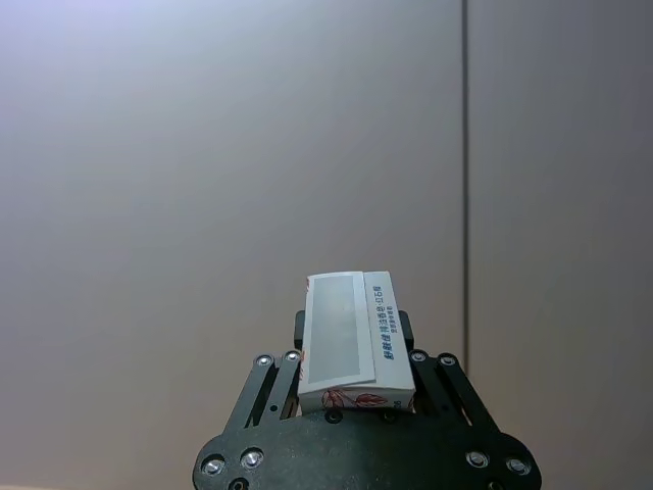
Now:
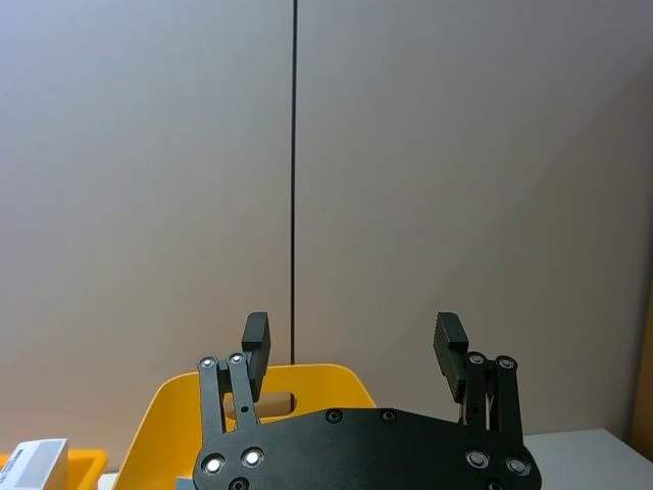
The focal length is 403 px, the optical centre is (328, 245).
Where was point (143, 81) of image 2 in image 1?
[327, 205]
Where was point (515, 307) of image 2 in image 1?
out of view
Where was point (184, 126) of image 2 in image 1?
[361, 243]
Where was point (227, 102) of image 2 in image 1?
[402, 220]
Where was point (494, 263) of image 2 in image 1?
out of view
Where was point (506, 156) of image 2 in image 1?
out of view
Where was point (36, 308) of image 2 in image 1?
[226, 409]
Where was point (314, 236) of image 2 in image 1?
[492, 351]
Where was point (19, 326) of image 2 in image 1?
[212, 424]
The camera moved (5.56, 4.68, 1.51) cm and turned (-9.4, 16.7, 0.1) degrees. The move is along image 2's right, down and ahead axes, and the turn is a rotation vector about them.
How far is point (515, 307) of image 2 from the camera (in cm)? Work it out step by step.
In image 1: out of view, so can't triangulate
Estimated depth ≈ 48.0 cm
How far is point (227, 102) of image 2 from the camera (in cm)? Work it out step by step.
In image 1: (402, 220)
Lens distortion: small
With the camera's turn undone = (402, 220) rotated by (9.4, -16.7, -0.1) degrees = (284, 152)
Parallax in x = 284 - 227 = 57 px
Pixels from centre = 284 - 328 = -44 px
Depth = (focal length · move right - pixels from centre · move ahead) / parallax = (403 · 5.56 - (-44) · 1.51) / 57 = (2240.68 - (-66.44)) / 57 = 2307.12 / 57 = 40.5 cm
